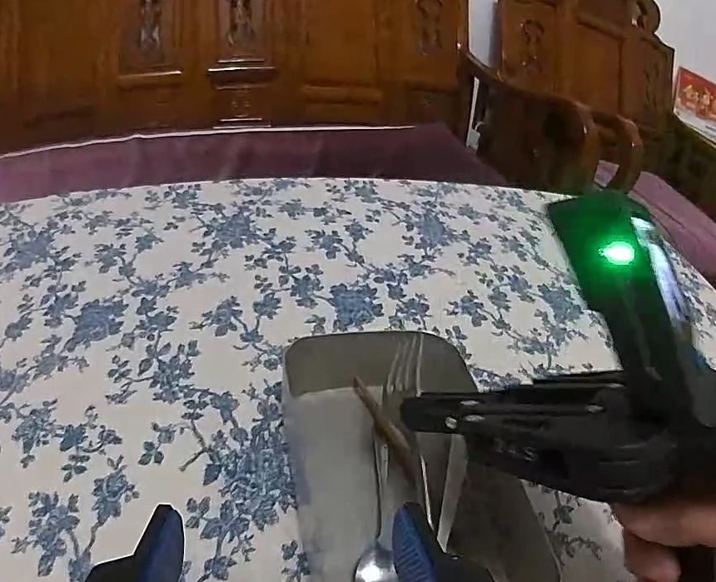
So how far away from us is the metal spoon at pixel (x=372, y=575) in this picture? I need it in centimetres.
24.8 cm.
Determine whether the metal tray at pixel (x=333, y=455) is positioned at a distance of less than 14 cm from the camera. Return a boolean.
False
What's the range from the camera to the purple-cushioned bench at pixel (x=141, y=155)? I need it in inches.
39.6 in.
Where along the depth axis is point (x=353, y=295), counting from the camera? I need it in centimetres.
47.9 cm.
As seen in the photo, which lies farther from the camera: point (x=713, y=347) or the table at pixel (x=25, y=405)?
Point (x=713, y=347).
